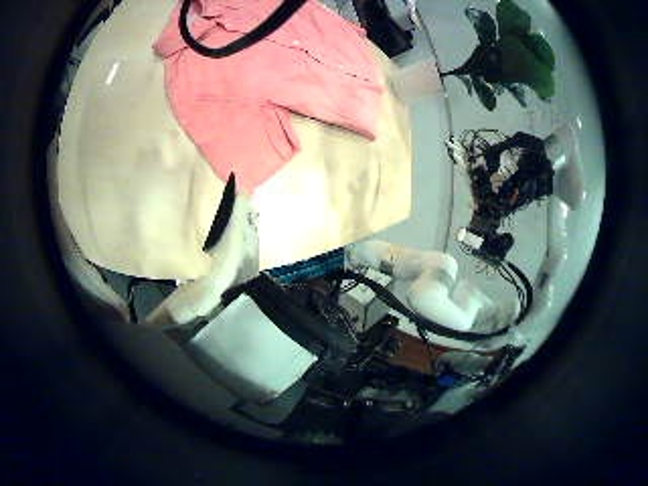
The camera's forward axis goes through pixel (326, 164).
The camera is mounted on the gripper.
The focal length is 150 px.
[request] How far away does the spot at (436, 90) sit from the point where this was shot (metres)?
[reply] 0.486
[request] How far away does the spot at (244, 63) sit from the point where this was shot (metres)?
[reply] 0.227
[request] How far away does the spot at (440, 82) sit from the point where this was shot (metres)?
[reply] 0.452
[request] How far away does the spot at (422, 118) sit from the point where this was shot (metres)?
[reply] 1.030
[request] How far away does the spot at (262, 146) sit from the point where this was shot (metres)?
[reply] 0.264
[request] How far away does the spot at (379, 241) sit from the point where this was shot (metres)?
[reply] 0.435
